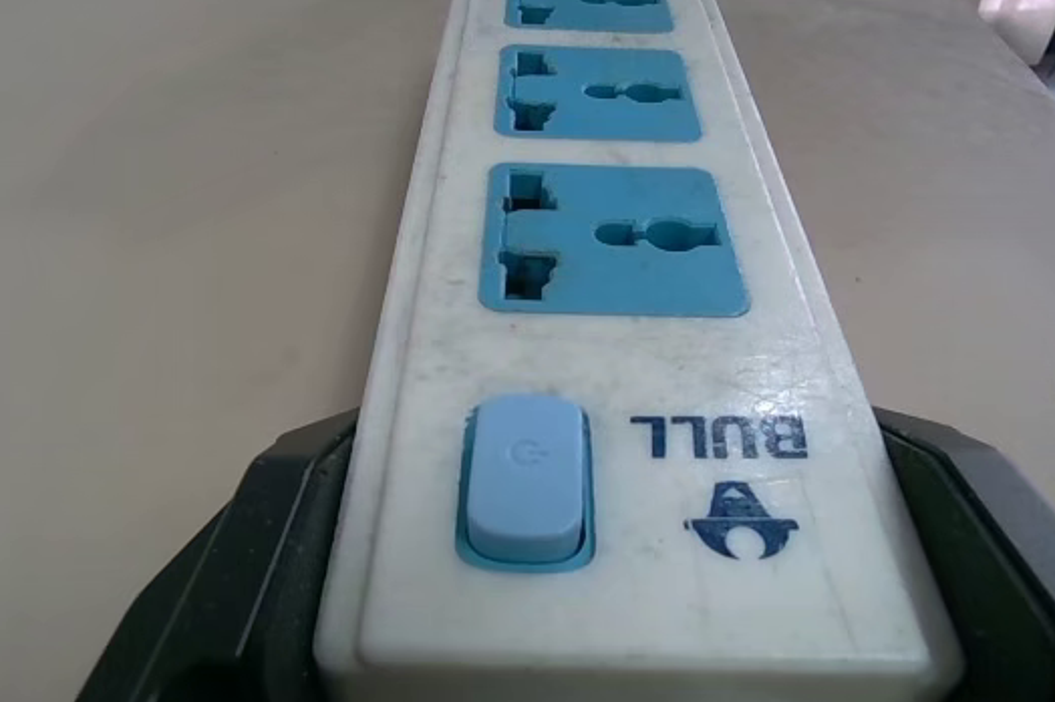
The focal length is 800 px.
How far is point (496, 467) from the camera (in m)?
0.075
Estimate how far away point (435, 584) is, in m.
0.070
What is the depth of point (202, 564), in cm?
6.6
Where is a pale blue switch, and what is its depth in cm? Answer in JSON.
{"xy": [528, 473], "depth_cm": 7.5}
